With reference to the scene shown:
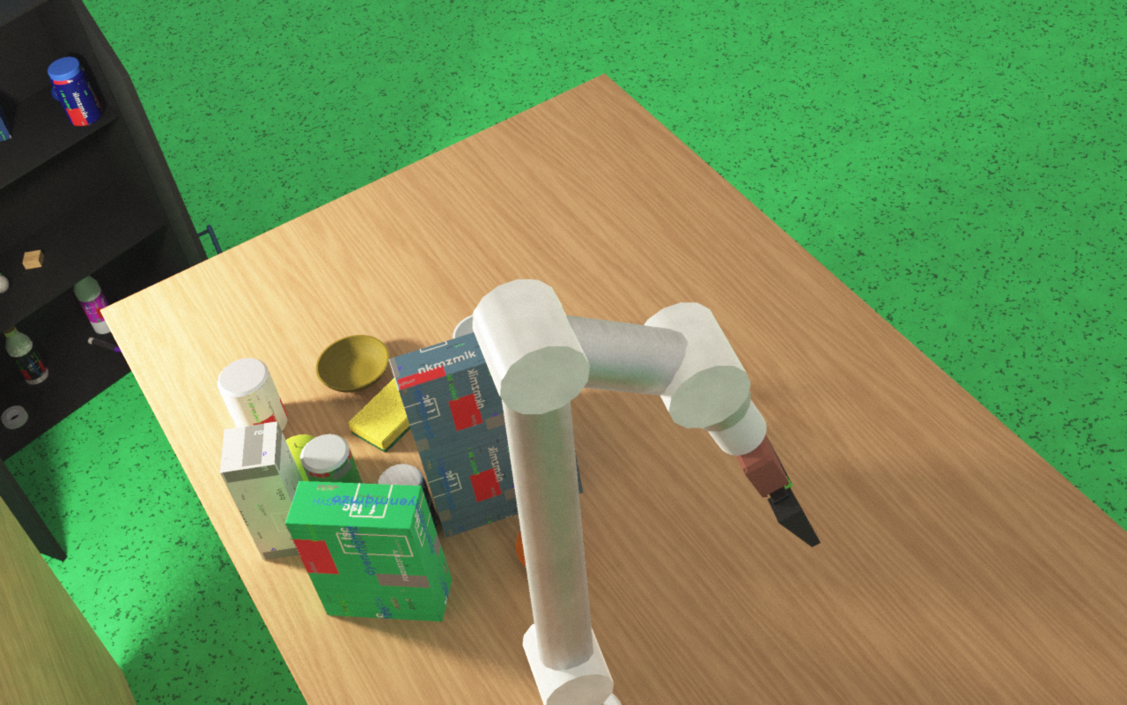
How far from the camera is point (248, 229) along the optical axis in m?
3.763

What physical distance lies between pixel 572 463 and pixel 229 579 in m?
1.890

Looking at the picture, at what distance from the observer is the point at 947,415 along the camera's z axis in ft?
6.322

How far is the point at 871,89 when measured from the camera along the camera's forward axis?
12.568 ft

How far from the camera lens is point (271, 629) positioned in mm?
1830

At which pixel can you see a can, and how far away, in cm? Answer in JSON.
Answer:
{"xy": [251, 394], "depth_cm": 197.6}

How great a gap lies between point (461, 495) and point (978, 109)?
7.845 ft

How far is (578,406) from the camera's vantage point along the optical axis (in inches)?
79.62

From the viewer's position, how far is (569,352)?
114.6cm

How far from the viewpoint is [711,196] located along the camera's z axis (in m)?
2.291

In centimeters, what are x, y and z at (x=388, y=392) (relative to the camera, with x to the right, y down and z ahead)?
(-25.5, 5.9, 205.3)

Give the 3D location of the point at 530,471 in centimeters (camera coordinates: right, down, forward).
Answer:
(-3.0, 10.7, 126.5)

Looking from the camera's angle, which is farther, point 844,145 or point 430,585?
point 844,145

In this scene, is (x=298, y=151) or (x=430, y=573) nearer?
(x=430, y=573)

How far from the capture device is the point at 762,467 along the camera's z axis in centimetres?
134.7

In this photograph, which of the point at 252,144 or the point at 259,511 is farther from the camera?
the point at 252,144

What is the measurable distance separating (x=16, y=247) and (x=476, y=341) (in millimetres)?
2016

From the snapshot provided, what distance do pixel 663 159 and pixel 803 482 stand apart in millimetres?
714
